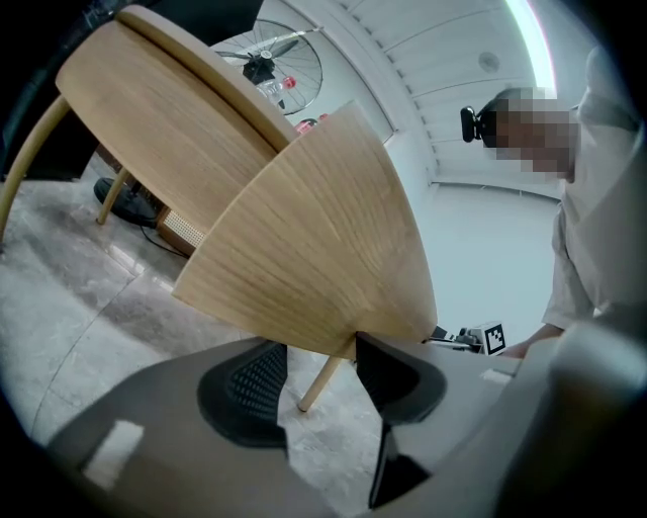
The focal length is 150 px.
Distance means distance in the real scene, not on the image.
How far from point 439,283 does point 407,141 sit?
5.927ft

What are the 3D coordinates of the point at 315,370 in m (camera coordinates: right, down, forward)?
(-0.033, 0.500, 0.594)

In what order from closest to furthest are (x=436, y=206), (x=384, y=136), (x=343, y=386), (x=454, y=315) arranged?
(x=343, y=386) → (x=454, y=315) → (x=384, y=136) → (x=436, y=206)

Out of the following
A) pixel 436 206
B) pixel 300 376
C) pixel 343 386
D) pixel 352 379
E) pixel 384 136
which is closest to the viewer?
pixel 300 376

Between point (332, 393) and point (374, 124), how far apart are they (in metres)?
2.497

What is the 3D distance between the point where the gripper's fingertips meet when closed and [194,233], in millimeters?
914

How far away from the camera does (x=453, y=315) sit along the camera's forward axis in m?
1.118

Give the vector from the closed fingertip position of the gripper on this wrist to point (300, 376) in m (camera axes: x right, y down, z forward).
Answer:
(-0.094, 0.396, 0.385)

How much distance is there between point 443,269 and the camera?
139.5 cm

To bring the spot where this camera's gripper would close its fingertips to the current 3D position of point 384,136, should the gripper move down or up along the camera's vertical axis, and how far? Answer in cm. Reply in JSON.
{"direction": "up", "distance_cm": 167.0}

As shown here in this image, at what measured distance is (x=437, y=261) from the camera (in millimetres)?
1479

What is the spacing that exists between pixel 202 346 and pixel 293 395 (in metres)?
0.315

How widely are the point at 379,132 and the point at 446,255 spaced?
1.714 metres

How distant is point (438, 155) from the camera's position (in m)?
1.748

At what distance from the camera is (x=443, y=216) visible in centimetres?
169.9

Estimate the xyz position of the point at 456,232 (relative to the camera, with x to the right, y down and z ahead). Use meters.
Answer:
(1.606, -0.326, 1.486)

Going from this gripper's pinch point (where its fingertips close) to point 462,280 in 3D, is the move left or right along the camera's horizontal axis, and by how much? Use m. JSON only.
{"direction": "right", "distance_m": 1.385}

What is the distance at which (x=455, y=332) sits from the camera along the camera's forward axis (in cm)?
102.8

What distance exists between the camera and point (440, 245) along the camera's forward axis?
1543 millimetres

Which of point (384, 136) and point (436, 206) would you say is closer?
point (384, 136)

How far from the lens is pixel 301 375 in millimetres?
506

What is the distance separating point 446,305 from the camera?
1207 mm

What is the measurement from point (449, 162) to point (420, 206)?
0.896 m

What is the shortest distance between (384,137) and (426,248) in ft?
5.040

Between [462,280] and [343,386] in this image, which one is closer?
[343,386]

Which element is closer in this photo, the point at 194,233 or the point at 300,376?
the point at 300,376

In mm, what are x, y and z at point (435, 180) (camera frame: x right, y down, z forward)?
(1816, -1277, 1991)
